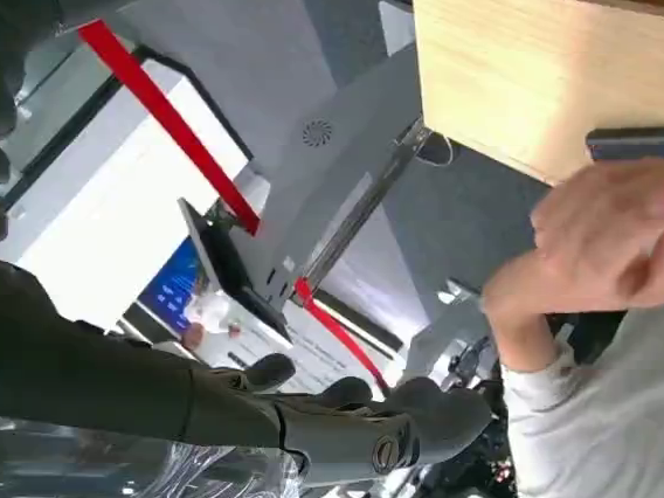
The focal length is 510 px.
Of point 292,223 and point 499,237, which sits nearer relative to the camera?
point 292,223

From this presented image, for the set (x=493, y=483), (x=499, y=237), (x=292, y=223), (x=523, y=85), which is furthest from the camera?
(x=499, y=237)

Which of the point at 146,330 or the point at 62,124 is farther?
the point at 146,330

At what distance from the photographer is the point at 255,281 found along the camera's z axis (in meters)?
1.337

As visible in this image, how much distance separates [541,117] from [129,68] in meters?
0.810

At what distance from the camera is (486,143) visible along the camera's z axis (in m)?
0.529

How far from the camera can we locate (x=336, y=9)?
185.5cm

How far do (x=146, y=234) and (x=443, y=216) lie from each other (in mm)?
2171

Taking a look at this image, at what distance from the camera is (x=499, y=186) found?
218.6cm

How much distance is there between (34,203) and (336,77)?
7.021ft

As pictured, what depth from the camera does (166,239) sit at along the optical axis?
3.890m

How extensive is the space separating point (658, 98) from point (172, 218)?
3.784 m

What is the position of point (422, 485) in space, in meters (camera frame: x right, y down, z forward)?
(0.341, 0.893, 1.869)

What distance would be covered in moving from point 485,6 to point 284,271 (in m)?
1.095

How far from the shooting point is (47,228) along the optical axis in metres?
3.114

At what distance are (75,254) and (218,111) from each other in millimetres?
1399

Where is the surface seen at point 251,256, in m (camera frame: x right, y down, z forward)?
(-0.213, 0.021, 1.363)

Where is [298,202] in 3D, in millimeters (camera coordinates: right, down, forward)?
(-90, -126, 1393)

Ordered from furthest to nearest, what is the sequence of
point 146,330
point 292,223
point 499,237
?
1. point 146,330
2. point 499,237
3. point 292,223

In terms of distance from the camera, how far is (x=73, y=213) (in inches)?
126.14

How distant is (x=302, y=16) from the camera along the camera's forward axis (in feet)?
6.678

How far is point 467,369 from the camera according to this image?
188.1 cm

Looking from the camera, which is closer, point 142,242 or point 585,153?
point 585,153
